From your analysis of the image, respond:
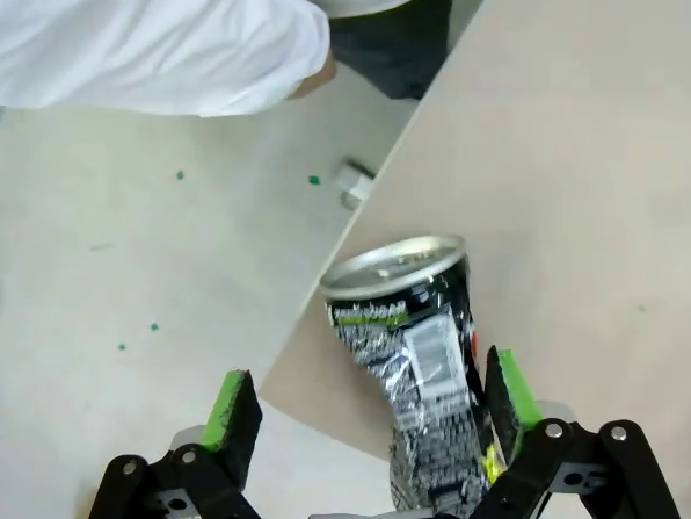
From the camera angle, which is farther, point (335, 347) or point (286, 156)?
point (286, 156)

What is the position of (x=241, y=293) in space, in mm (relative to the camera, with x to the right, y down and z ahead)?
(-270, 87, 1070)

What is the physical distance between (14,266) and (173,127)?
2.336ft

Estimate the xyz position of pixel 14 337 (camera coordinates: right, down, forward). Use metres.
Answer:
(-1.128, 0.263, 1.099)

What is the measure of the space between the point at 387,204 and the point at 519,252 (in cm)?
6.0

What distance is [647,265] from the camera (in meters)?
0.169

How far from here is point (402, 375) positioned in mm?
129

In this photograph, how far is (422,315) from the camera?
121 millimetres

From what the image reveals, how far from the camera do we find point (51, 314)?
1.079m

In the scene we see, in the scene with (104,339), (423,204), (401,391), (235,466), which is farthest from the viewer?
(104,339)

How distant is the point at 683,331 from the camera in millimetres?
177

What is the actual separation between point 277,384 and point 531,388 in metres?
0.118

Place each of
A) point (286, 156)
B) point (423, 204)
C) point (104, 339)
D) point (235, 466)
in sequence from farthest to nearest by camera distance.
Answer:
point (104, 339), point (286, 156), point (423, 204), point (235, 466)

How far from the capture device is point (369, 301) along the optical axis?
121mm

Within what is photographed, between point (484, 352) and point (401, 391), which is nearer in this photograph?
point (401, 391)

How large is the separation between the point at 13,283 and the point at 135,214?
1.805 feet

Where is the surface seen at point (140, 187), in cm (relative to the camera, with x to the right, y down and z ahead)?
(-53.9, -18.9, 100.8)

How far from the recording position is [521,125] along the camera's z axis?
15.6cm

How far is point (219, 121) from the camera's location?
98.3 centimetres

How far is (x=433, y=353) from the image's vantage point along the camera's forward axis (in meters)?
0.126

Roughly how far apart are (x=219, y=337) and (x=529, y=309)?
3.391 ft

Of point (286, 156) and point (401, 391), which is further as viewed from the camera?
point (286, 156)

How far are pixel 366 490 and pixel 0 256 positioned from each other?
137.1cm
